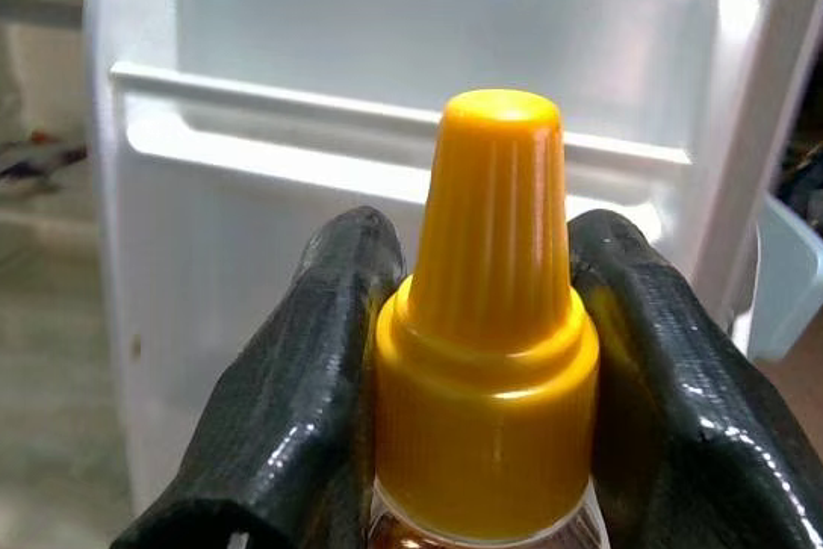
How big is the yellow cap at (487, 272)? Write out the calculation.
Actual span ≈ 5.3 cm
Edge pixels: (487, 89), (487, 540)
Span in pixels = 540 − 89 = 451 px
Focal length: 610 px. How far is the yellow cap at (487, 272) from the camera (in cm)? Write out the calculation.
Distance from the camera = focal length × actual span / span in pixels = 610 × 5.3 / 451 = 7.2 cm
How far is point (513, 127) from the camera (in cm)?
6.4
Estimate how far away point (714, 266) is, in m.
0.358
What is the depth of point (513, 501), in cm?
7.0
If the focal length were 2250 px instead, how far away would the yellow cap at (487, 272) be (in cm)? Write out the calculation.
Distance from the camera = focal length × actual span / span in pixels = 2250 × 5.3 / 451 = 26.4 cm
